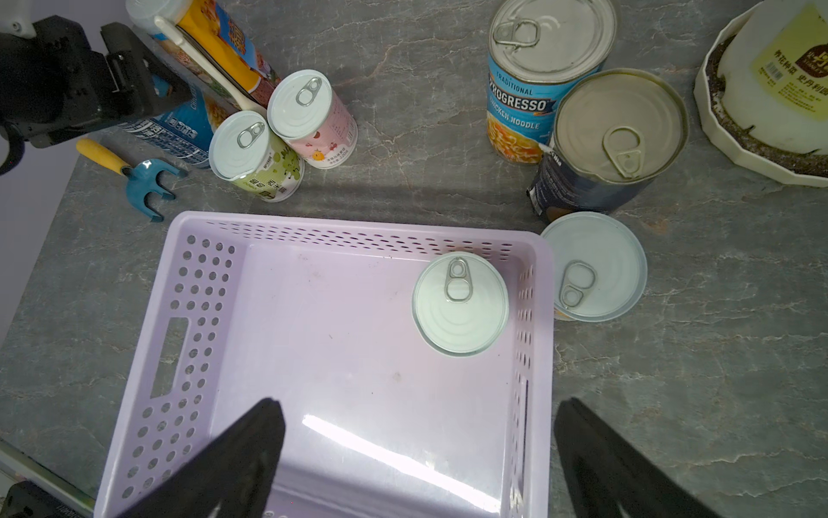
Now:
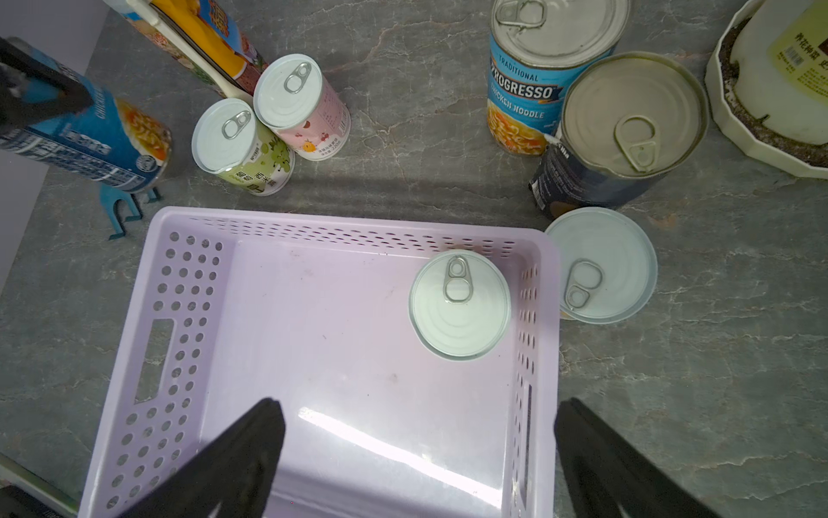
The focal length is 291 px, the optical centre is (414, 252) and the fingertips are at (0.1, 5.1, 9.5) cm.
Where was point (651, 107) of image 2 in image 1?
[636, 119]
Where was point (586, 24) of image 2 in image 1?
[577, 42]
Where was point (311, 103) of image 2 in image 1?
[321, 115]
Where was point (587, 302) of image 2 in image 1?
[580, 301]
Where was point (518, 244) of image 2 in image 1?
[515, 246]
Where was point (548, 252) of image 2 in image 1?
[543, 253]
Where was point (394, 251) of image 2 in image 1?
[398, 254]
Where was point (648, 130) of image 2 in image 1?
[634, 140]
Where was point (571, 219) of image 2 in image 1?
[565, 223]
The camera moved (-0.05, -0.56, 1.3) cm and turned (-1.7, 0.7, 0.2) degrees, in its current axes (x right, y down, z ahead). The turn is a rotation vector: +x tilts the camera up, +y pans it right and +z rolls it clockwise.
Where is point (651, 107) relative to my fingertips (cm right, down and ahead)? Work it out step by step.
In image 1: (636, 119)
Lens distortion: small
With the camera's turn undone = (636, 119) rotated by (1.7, -0.7, -0.2) degrees = (633, 109)
Parallax in x = 633 − 651 = -18 px
Pixels from centre = 633 − 414 = 219 px
Depth = (focal length × move right − pixels from centre × move ahead) ÷ parallax = (291 × (-0.05) − 219 × 1.3) ÷ (-18) = (-14.55 − 284.7) ÷ (-18) = -299.25 ÷ (-18) = 16.6 cm
Right of the camera ≈ 13.5 cm
Down from the camera ≈ -7.8 cm
From the fingertips = (right, down, depth) − fingertips = (13.5, -7.8, 16.6) − (0.1, 5.1, 9.5) = (13.4, -12.9, 7.1) cm
Between the fingers? no
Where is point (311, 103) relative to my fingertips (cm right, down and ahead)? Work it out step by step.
In image 1: (321, 115)
Lens distortion: small
With the camera's turn undone = (321, 115) rotated by (1.7, -0.7, -0.2) degrees = (315, 104)
Parallax in x = 315 − 311 = 4 px, too small to triangulate
Estimated depth ≈ 26.9 cm
Right of the camera ≈ -9.6 cm
Down from the camera ≈ -12.9 cm
From the fingertips = (right, down, depth) − fingertips = (-9.6, -12.9, 26.9) − (0.1, 5.1, 9.5) = (-9.7, -18.0, 17.4) cm
Between the fingers? no
